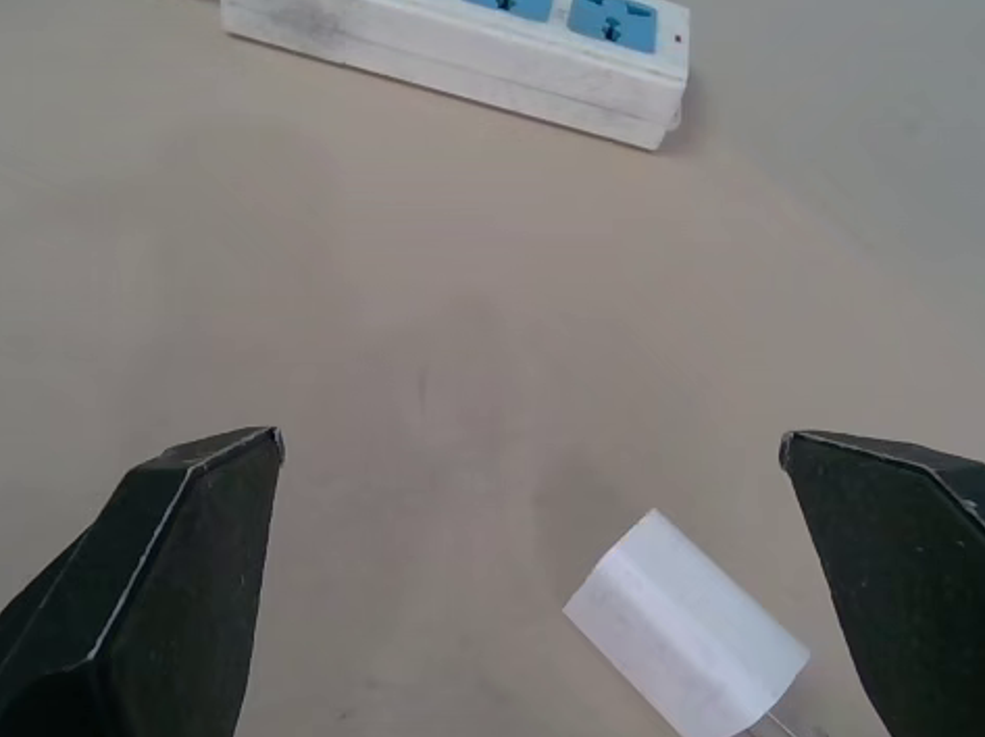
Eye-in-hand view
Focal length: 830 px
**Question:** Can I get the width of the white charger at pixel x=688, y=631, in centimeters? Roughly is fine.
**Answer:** 5 centimeters

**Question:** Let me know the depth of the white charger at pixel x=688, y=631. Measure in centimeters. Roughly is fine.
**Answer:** 19 centimeters

